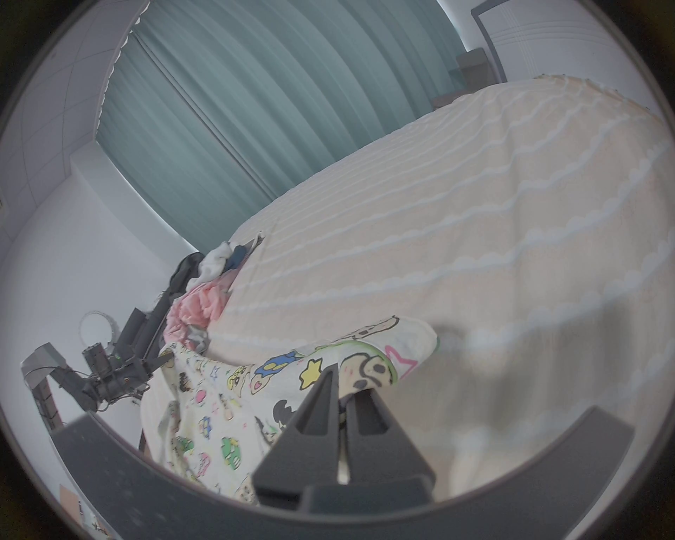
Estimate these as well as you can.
which farther pixel (467, 380) vs pixel (188, 345) = pixel (188, 345)
farthest of pixel (309, 166) and pixel (225, 251) = pixel (309, 166)
lens-to-pixel (460, 193) distance = 0.225 metres
depth reading for pixel (246, 231) = 1.032 metres
pixel (431, 134) depth = 0.421 metres
